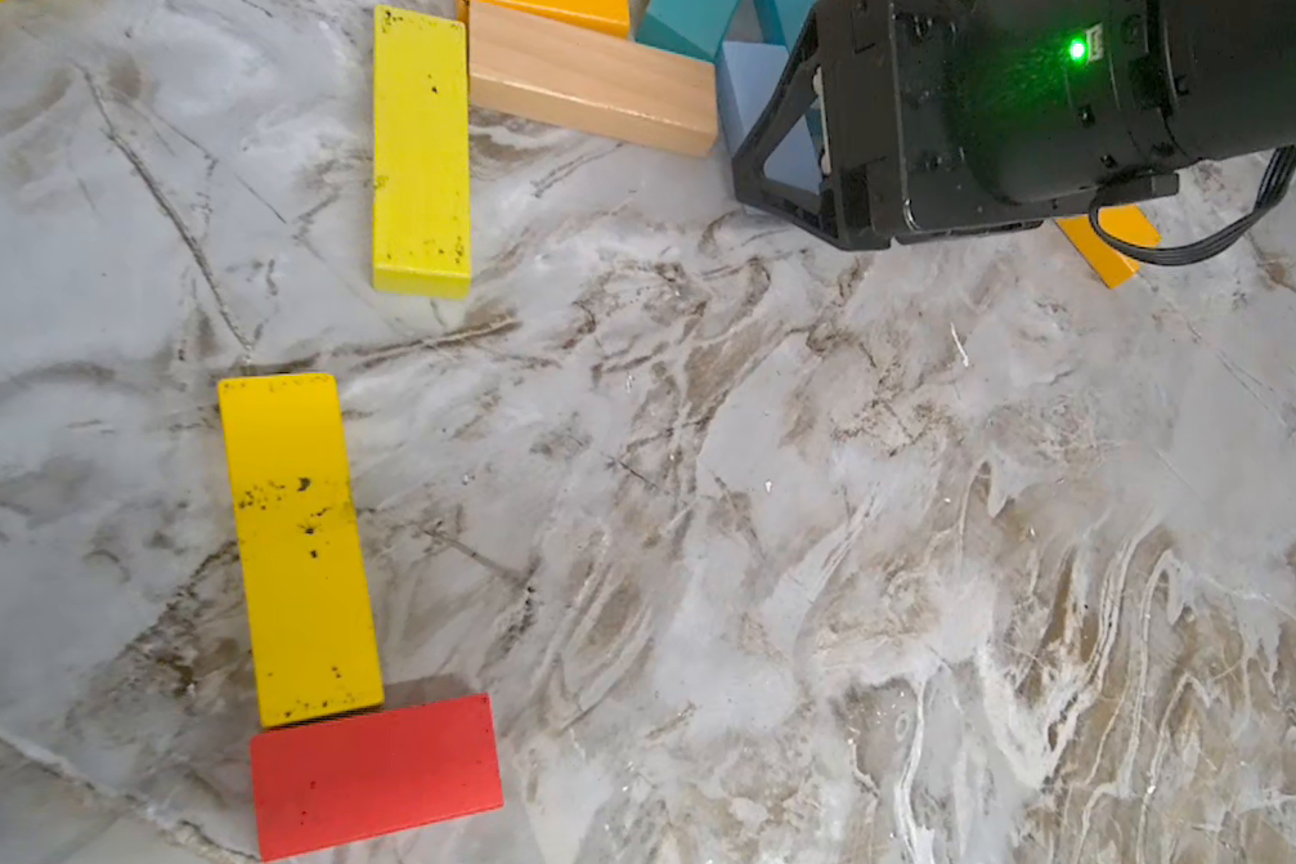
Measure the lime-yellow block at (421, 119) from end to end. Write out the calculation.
True size: about 9.2 cm
Edge pixels: (421, 14), (421, 295)
Size in pixels = 295 - 14 = 281 px
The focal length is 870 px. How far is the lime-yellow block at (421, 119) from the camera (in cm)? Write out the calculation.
Depth = focal length * true size / size in pixels = 870 * 9.2 / 281 = 28.5 cm
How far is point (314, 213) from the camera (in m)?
0.271
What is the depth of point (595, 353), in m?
0.295
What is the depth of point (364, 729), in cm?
22.6
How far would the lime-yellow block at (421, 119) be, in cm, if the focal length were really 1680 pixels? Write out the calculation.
Depth = focal length * true size / size in pixels = 1680 * 9.2 / 281 = 55.0 cm
